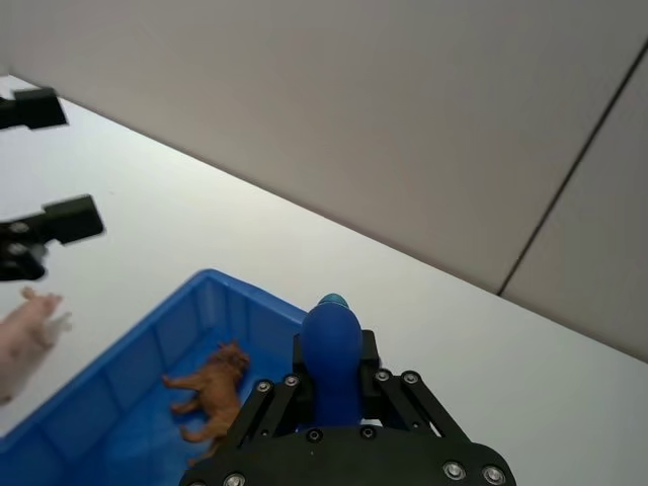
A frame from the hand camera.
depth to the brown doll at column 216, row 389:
31 cm.
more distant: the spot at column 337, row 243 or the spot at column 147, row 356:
The spot at column 337, row 243.
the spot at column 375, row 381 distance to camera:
15 cm.
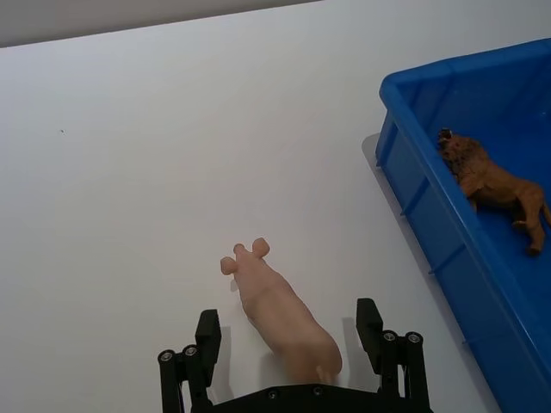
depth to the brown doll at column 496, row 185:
23 cm.
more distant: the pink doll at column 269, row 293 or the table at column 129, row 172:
The table.
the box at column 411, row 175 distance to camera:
22 cm.
